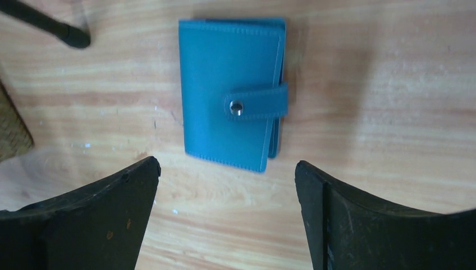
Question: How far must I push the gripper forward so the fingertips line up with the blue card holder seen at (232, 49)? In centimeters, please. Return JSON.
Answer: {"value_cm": 6.3}

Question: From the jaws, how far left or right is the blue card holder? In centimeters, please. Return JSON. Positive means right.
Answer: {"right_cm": 0.3}

